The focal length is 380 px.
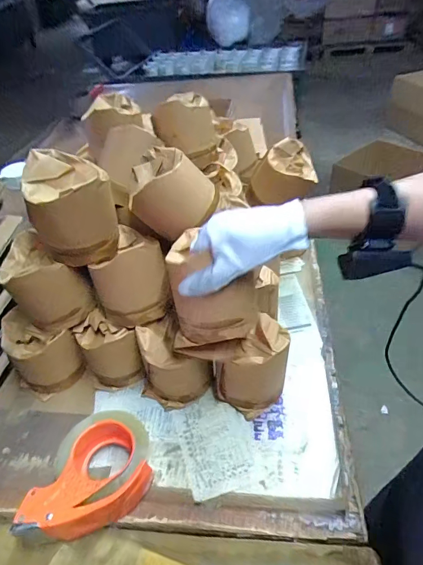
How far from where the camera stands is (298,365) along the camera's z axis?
588mm

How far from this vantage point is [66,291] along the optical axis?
51.5 cm

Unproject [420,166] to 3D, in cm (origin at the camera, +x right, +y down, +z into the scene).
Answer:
(134.4, -74.7, 245.0)

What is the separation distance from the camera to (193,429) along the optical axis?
20.96 inches

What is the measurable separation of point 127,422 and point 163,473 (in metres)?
0.08

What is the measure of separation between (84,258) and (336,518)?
1.462ft

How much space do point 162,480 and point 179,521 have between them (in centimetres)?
5.5

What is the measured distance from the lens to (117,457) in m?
0.51

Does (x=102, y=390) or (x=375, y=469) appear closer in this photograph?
(x=102, y=390)

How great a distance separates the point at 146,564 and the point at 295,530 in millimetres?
175

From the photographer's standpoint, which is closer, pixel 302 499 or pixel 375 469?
pixel 302 499

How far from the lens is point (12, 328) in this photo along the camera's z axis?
1.838ft

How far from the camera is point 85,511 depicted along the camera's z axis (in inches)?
16.43

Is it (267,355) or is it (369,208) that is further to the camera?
(267,355)

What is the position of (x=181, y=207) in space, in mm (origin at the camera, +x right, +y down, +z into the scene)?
(-39, -100, 503)

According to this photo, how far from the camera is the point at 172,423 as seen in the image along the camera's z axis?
0.54 meters

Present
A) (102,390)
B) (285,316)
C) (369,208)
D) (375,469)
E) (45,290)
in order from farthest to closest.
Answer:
1. (375,469)
2. (285,316)
3. (102,390)
4. (45,290)
5. (369,208)

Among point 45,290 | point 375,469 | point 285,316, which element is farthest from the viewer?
point 375,469

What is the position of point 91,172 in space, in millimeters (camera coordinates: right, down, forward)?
(-154, -141, 486)

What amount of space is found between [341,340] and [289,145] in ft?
3.63

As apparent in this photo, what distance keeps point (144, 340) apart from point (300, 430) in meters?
0.25

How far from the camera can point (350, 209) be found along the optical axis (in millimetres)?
372

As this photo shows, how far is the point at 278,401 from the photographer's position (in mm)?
554
